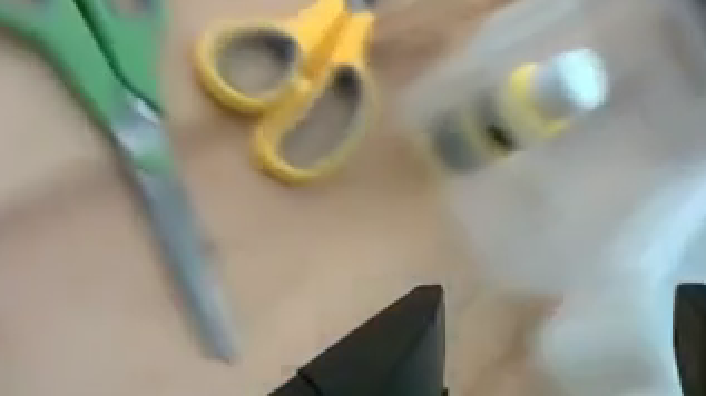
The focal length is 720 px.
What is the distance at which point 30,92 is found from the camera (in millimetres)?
280

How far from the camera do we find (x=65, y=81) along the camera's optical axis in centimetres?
28.7

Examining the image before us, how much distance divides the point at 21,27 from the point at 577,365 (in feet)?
0.887

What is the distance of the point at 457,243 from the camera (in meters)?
0.369

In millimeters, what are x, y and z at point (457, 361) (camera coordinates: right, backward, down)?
(51, -350, 80)

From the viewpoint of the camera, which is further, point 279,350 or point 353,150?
point 353,150

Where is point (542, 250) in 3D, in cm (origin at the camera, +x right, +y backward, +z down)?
(10.6, -39.4, 3.0)

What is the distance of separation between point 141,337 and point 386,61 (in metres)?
0.180

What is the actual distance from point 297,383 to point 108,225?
0.221 meters

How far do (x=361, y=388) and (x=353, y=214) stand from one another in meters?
0.267

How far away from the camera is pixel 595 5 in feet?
1.171

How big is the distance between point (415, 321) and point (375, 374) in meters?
0.016

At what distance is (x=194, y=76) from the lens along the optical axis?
316 millimetres

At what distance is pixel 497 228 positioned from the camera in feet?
1.238

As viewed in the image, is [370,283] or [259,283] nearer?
[259,283]

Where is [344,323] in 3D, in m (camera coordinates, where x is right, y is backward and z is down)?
(-0.003, -0.323, 0.055)

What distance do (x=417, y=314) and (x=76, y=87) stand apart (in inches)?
8.85

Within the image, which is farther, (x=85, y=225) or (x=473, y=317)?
(x=473, y=317)

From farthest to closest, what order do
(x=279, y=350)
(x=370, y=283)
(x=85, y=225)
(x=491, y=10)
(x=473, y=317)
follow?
1. (x=491, y=10)
2. (x=473, y=317)
3. (x=370, y=283)
4. (x=279, y=350)
5. (x=85, y=225)

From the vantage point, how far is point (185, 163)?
30.3 centimetres

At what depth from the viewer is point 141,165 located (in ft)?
0.948

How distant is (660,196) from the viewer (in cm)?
44.2

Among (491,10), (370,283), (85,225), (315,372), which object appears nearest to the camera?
(315,372)
